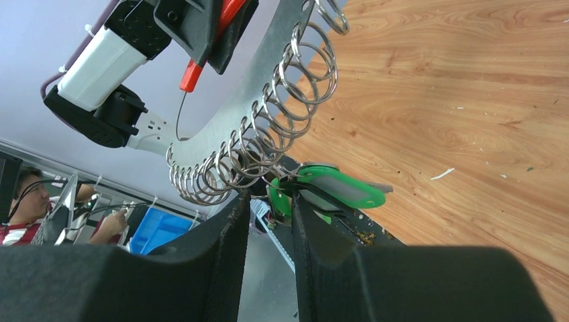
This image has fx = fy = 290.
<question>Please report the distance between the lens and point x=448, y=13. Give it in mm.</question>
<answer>517 mm.</answer>
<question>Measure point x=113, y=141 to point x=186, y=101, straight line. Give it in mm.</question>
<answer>373 mm or so.</answer>
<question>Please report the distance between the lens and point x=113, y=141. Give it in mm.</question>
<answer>Somewhere near 463 mm.</answer>
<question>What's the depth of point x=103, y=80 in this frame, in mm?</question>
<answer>The depth is 374 mm.</answer>
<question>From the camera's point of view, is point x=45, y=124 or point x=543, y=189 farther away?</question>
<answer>Point x=45, y=124 sits farther back.</answer>
